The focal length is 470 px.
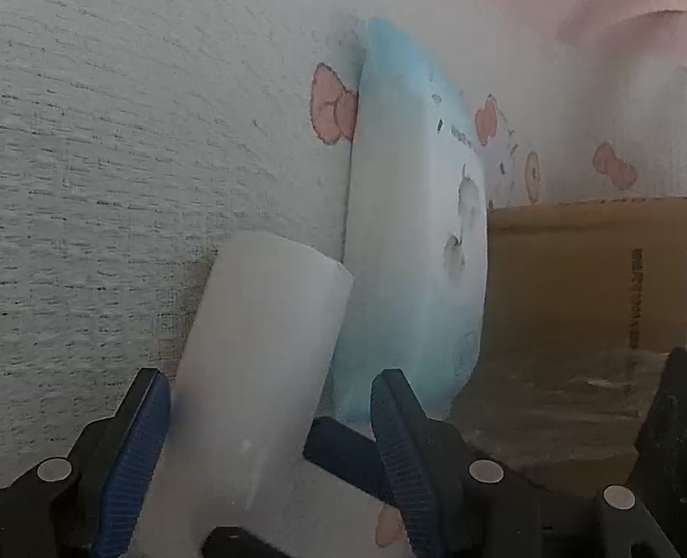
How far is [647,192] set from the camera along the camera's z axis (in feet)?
1.480

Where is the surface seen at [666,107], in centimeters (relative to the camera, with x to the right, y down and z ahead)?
(37.5, -18.4, 41.6)

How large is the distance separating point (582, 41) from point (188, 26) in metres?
0.520

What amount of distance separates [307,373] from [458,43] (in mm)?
256

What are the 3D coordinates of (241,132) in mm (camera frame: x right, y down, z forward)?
(-32, -47, 144)

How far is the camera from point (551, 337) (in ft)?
0.760

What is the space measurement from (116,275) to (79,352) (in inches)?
0.88

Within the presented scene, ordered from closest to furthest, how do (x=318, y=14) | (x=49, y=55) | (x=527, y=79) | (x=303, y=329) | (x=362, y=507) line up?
(x=49, y=55), (x=303, y=329), (x=318, y=14), (x=362, y=507), (x=527, y=79)

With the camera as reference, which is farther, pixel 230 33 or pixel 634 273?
pixel 634 273

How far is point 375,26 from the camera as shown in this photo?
190mm

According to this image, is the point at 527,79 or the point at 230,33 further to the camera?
the point at 527,79

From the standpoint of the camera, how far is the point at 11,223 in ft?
0.291

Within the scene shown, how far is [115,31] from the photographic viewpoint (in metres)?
0.105

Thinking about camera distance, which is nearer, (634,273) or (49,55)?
(49,55)

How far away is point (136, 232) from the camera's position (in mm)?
116

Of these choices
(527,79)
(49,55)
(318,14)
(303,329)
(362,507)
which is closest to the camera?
(49,55)

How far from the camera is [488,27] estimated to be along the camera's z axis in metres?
0.328

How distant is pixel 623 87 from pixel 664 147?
3.28 inches

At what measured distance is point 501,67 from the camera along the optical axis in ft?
1.125

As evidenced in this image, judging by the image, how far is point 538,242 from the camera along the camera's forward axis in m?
0.233

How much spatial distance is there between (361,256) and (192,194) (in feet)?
0.250

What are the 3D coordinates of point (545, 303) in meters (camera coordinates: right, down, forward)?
(0.107, 0.013, 0.232)

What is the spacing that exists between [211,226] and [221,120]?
3.4 centimetres
